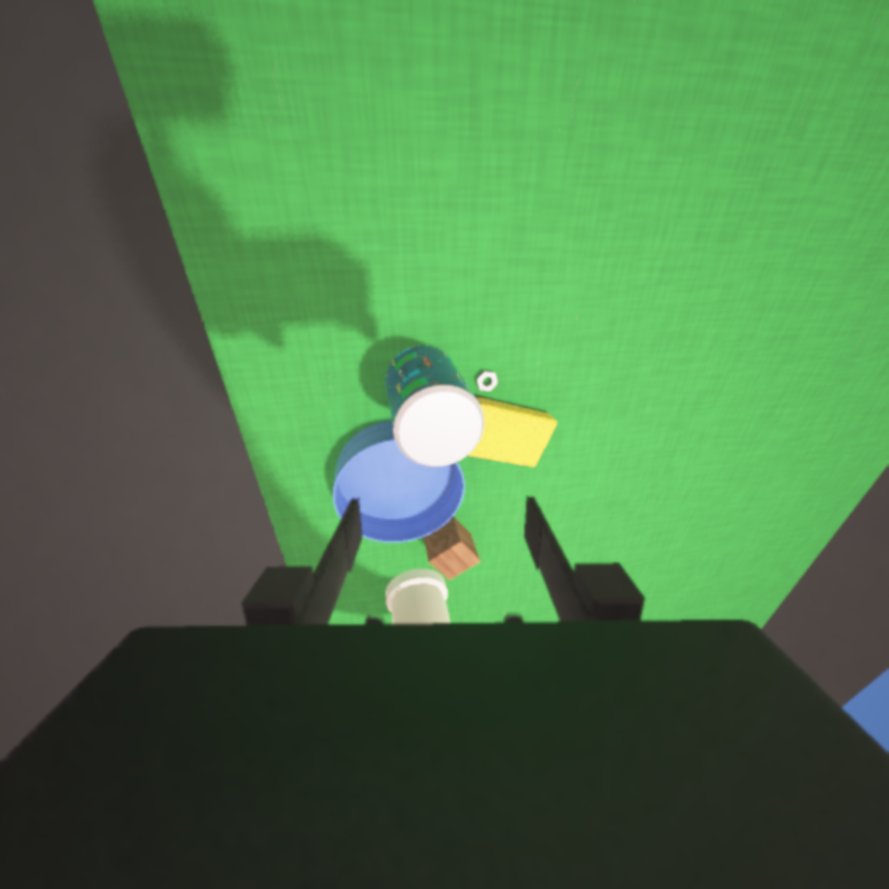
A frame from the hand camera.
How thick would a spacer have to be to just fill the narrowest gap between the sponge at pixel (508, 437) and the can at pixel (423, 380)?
1.0 inches
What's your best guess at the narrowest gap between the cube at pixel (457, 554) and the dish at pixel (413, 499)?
1.3 inches
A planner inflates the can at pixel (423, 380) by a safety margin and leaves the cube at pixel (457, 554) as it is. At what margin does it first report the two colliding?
6.3 inches
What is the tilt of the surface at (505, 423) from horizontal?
0 deg
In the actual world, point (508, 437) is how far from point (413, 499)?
5.6 inches
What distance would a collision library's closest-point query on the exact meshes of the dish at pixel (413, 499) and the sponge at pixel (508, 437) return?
0.3 inches
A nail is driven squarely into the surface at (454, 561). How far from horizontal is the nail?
90 deg
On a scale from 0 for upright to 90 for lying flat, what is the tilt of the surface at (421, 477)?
90 deg
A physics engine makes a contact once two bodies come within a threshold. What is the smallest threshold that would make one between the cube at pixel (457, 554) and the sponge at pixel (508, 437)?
4.3 inches
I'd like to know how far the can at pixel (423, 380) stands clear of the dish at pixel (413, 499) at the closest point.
0.5 inches
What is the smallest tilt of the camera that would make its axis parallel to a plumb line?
34 deg
